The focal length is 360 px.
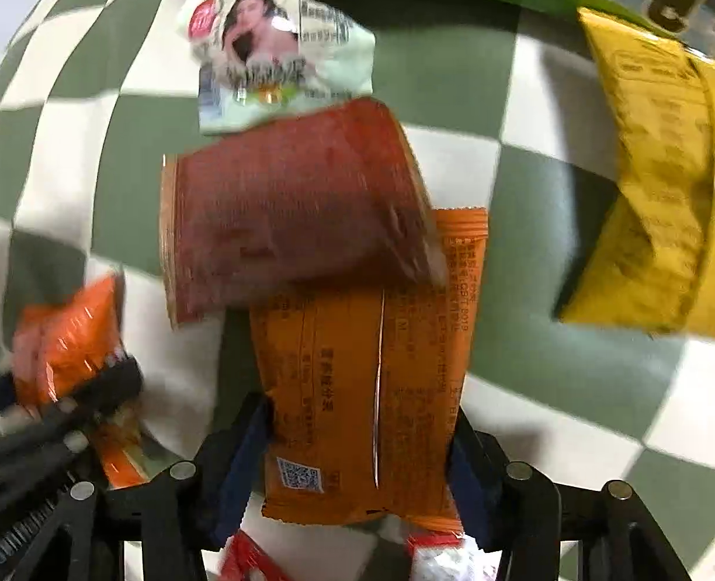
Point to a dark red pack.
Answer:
(294, 203)

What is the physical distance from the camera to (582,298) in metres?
0.088

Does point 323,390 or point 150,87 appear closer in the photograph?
point 323,390

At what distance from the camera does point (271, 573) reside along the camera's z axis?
12.2 centimetres

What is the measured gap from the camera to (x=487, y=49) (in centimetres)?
9.2

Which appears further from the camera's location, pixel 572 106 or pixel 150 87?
pixel 150 87

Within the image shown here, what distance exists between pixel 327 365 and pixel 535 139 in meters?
0.088

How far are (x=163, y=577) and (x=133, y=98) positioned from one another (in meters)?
0.170

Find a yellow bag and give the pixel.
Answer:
[691, 203]

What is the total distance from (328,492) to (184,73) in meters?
0.163

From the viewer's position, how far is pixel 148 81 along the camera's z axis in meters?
0.119

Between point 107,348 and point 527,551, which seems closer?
point 527,551

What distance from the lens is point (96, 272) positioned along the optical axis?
12.7 cm

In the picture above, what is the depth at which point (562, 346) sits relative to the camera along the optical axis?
0.301ft

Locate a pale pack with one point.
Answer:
(283, 45)

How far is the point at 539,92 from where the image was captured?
8.9cm

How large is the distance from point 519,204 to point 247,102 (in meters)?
0.096

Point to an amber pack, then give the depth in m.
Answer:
[353, 379], 0.090 m

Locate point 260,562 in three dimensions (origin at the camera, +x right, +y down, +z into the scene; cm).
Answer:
(-4.3, 12.1, 12.3)

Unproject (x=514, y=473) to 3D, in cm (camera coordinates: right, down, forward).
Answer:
(3.5, 4.0, 6.7)

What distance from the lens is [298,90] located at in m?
0.108
